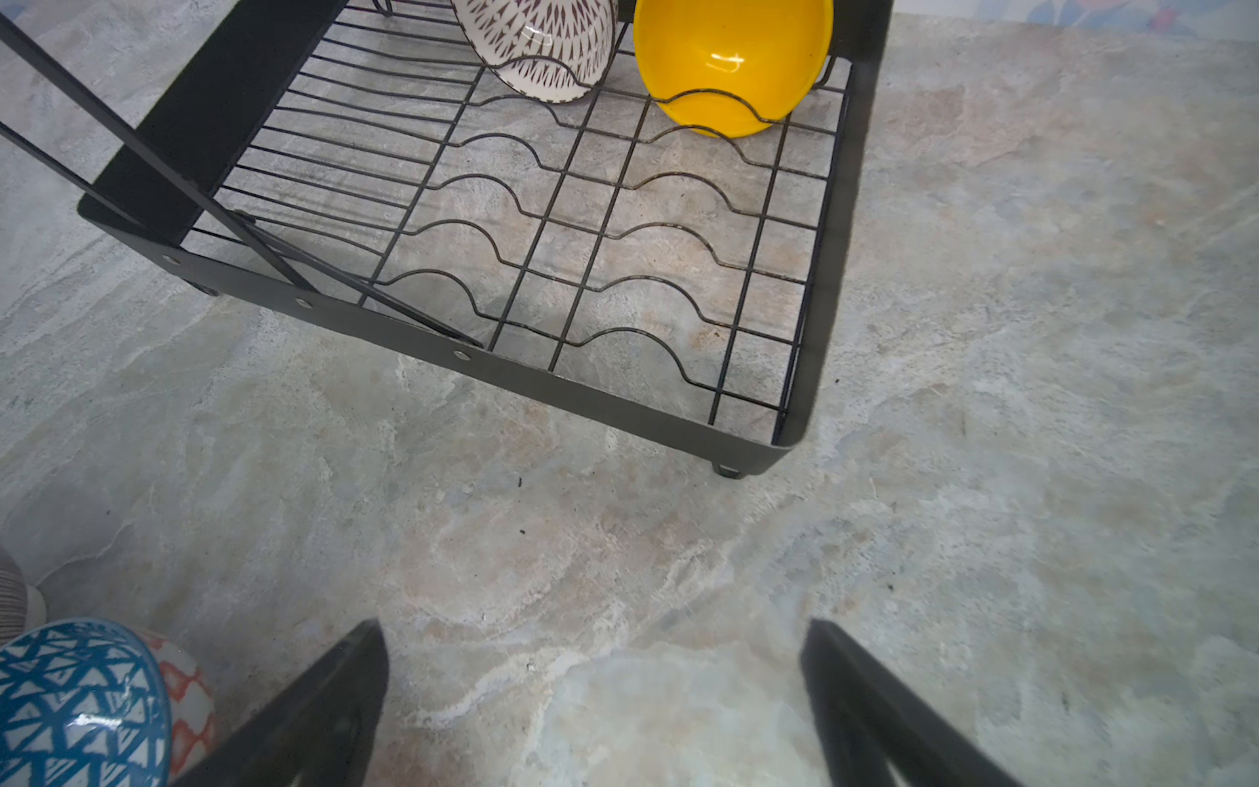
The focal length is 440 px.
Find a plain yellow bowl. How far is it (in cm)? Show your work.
Position in the image: (732, 61)
Endpoints: (639, 69), (823, 69)
Apparent span = 823 - 639 = 184 px
Actual span ~ 10.9 cm
Depth = focal length * actual span / apparent span = 440 * 10.9 / 184 = 26.1 cm
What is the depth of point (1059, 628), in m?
0.20
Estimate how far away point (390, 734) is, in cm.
21.6
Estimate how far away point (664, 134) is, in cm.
30.0
